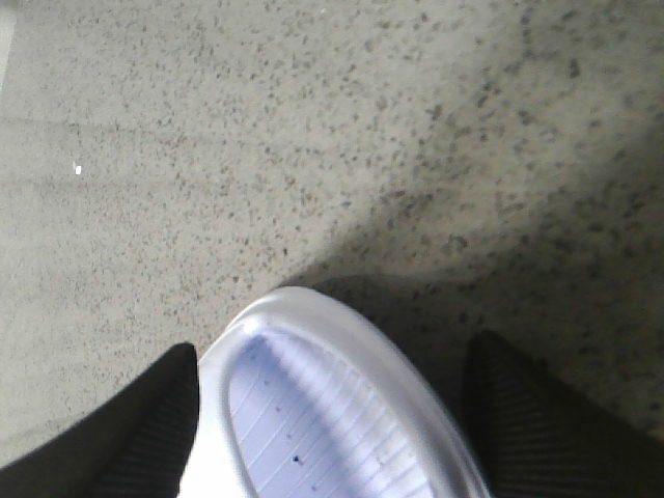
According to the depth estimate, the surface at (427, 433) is 11.1cm from the camera.
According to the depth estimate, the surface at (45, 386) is 35.1cm from the camera.
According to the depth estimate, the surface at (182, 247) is 22.1cm from the camera.
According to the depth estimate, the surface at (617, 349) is 10.6cm from the camera.
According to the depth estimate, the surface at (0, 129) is 37.8cm from the camera.
